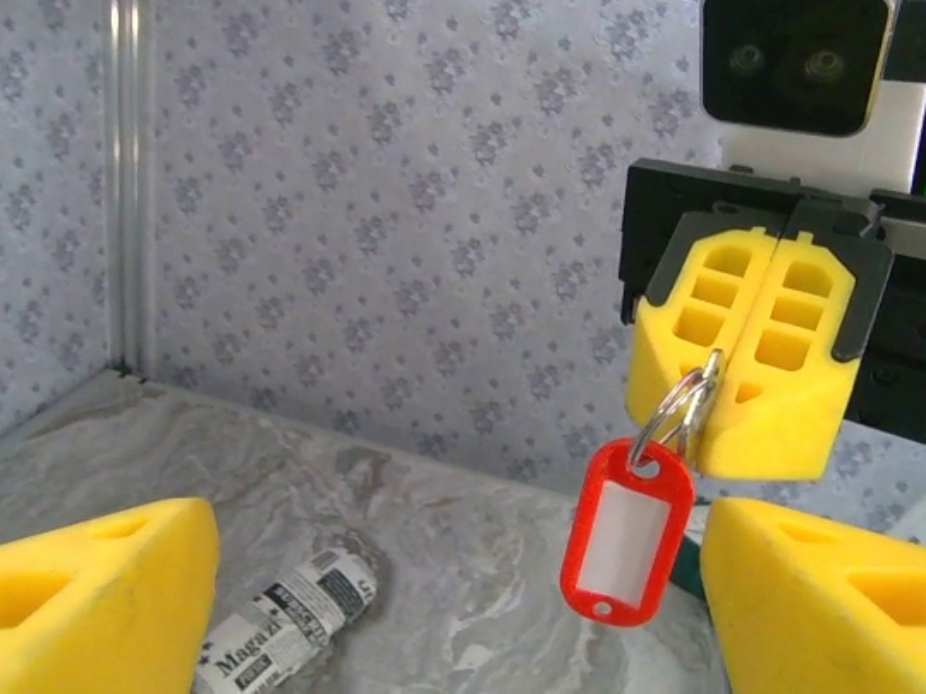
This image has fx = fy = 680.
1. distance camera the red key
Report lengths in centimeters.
Looks like 13.6 centimetres.
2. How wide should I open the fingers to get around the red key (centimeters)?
Approximately 2.1 centimetres.
